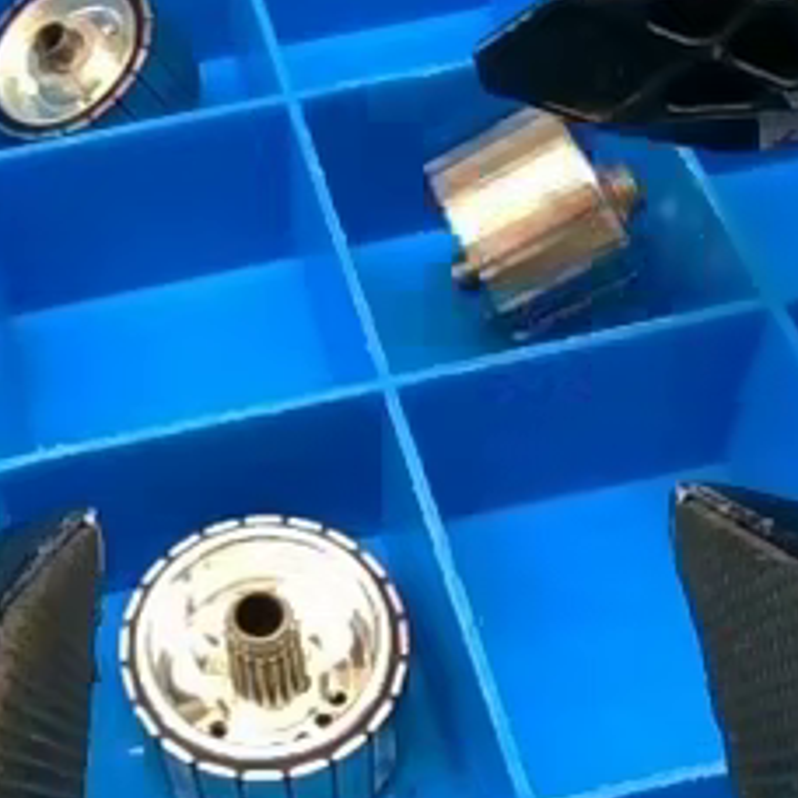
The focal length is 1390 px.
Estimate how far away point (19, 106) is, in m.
0.237
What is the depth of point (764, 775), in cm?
8.9
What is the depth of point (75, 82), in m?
0.234
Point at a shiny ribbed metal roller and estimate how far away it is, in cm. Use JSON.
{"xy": [267, 635], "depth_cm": 16.8}
